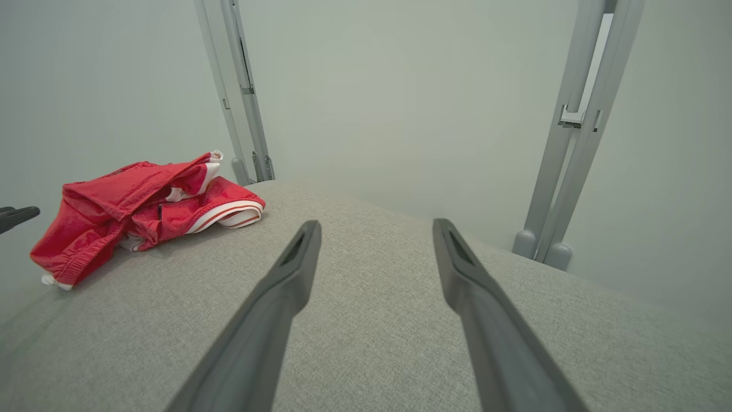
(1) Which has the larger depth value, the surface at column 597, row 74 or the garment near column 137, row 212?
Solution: The surface at column 597, row 74
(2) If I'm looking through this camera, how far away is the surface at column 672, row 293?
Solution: Roughly 0.467 metres
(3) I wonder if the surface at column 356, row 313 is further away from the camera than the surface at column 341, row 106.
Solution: No
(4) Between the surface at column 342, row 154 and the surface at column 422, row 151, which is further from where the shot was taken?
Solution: The surface at column 342, row 154
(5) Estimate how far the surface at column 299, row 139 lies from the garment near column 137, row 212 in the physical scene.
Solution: Roughly 0.681 metres
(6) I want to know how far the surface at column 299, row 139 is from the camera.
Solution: Roughly 0.992 metres
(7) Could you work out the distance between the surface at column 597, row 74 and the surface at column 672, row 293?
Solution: Roughly 0.396 metres
